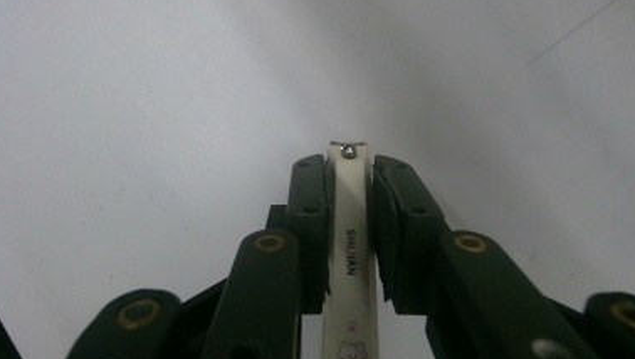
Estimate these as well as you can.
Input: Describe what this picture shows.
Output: A black two-fingered gripper holds a slim cream-coloured nail clipper with dark lettering above a plain whitish surface.
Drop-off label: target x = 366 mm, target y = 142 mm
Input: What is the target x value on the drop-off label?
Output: 366 mm
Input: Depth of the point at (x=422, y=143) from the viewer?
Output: Approximately 13.3 centimetres
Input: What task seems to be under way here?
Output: A robot gripper is grasping or holding a nail clipper over a pale surface.
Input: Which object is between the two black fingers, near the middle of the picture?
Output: A nail clipper
